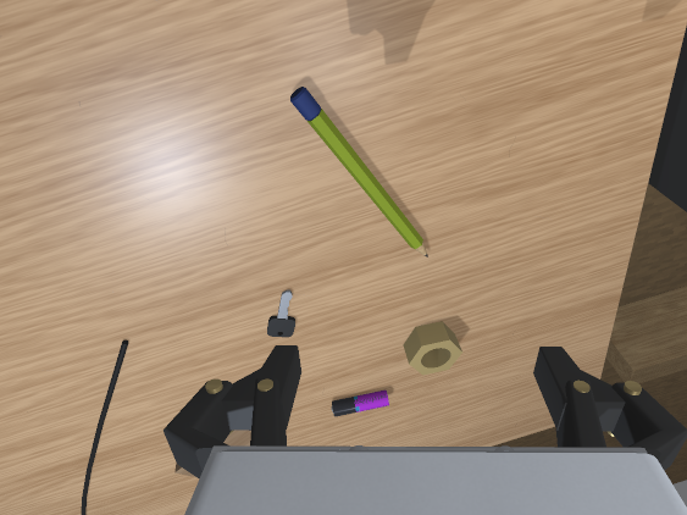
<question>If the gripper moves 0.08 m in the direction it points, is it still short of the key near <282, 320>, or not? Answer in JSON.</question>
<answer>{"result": true}</answer>
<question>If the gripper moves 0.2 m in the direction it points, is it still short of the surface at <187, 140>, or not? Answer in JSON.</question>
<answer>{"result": false}</answer>
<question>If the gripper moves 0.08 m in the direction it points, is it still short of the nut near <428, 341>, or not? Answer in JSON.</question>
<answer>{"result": true}</answer>
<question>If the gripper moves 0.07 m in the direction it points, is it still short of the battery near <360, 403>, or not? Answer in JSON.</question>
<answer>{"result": true}</answer>
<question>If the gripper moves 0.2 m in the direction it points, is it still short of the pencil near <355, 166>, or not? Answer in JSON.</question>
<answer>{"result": false}</answer>
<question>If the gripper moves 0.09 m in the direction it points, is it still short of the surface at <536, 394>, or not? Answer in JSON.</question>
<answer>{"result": true}</answer>
